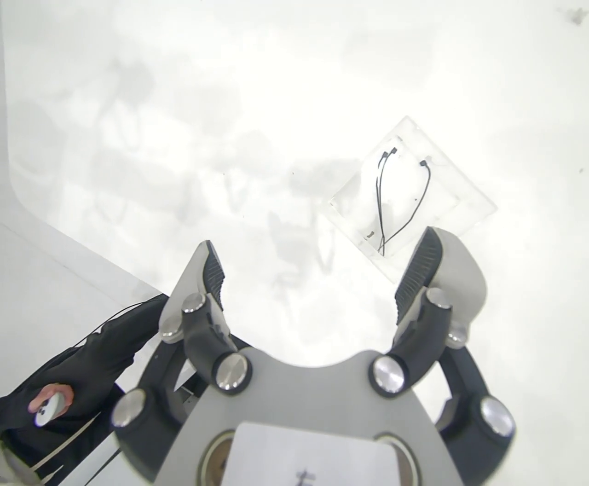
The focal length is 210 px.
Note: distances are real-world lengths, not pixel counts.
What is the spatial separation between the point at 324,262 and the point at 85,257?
1809mm

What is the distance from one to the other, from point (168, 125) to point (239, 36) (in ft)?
0.379

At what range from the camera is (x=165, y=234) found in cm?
25.8

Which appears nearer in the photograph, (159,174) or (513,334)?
(513,334)

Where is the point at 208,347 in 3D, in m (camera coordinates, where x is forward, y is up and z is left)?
(0.068, -0.040, 0.035)

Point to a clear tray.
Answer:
(454,198)

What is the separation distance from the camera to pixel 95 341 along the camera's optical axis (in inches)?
24.35

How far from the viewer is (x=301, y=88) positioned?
18.6 centimetres

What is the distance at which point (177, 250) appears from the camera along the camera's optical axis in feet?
0.854

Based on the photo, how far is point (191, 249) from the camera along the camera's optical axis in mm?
255

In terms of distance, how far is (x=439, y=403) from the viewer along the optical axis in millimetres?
235

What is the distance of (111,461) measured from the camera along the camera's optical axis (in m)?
0.411

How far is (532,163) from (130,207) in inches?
16.42

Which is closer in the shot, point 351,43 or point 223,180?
point 351,43

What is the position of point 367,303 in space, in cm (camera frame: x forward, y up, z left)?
(22.4, -8.3, -6.0)

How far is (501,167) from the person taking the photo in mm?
170

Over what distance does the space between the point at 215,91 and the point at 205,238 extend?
158 millimetres

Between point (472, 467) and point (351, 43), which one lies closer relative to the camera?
point (472, 467)
